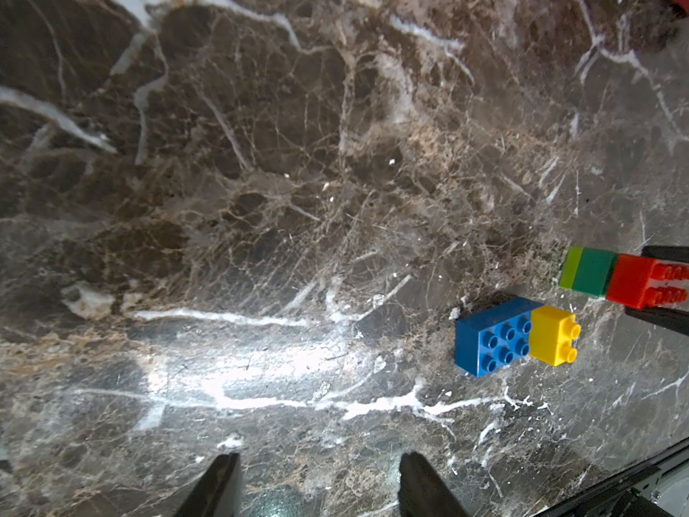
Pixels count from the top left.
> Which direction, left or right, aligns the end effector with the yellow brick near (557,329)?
right
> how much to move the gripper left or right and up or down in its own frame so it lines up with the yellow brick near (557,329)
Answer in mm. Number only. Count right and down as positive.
[152, 27]
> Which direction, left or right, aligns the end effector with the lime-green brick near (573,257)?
right
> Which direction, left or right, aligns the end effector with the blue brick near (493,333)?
right
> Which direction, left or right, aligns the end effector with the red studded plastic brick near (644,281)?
right
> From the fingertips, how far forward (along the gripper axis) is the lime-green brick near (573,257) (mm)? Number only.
172
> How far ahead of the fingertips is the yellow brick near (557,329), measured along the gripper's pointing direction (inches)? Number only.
4.3
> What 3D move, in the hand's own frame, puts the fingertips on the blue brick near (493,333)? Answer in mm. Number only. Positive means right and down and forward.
[112, 30, 110]
